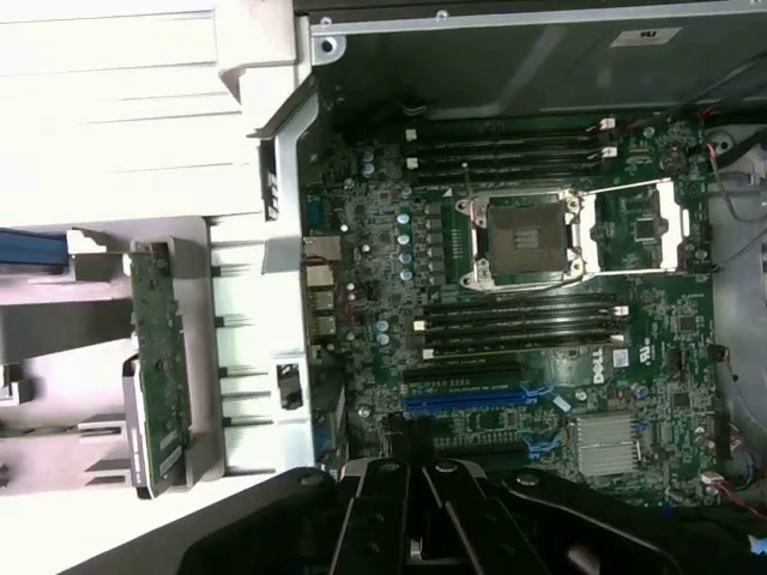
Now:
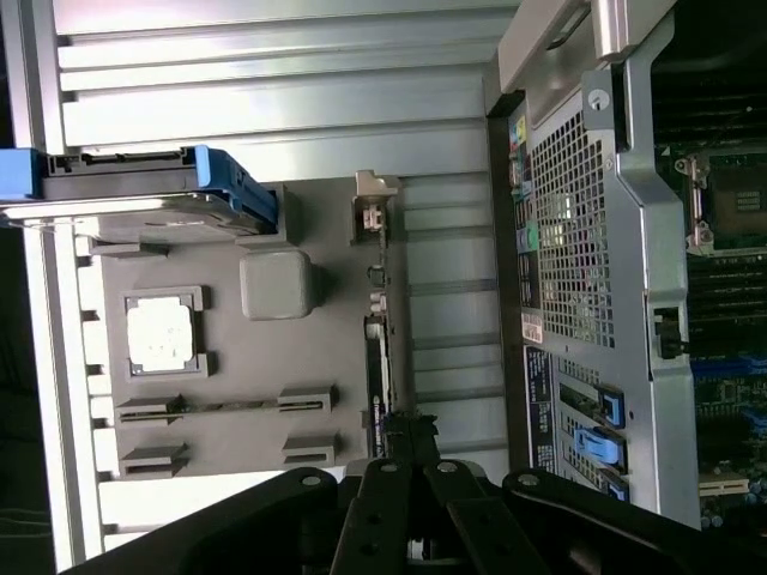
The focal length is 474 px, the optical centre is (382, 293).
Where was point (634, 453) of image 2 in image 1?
hidden
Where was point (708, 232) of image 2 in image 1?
[486, 270]
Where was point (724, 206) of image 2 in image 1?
[503, 244]
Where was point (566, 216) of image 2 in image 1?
hidden
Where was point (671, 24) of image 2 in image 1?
[315, 103]
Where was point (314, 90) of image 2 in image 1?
[124, 134]
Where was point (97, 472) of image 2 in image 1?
out of view
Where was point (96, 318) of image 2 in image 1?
out of view
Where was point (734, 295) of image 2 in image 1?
[514, 328]
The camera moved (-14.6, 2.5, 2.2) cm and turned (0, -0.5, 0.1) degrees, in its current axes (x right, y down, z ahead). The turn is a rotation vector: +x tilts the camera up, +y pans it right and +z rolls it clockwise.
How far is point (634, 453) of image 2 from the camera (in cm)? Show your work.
In image 1: hidden, so can't triangulate
Depth ≈ 19.3 cm
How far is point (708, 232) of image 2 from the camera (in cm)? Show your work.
In image 1: (486, 270)
Lens distortion: small
With the camera's turn undone = (486, 270) rotated by (0, 0.5, -0.1) degrees = (490, 270)
Disparity in x = 490 − 708 = -218 px
Pixels from centre = 490 − 382 = 108 px
Depth = (focal length × move right − pixels from centre × move ahead) ÷ disparity = (474 × (-14.6) − 108 × 2.2) ÷ (-218) = (-6920.4 − 237.6) ÷ (-218) = -7158 ÷ (-218) = 32.8 cm
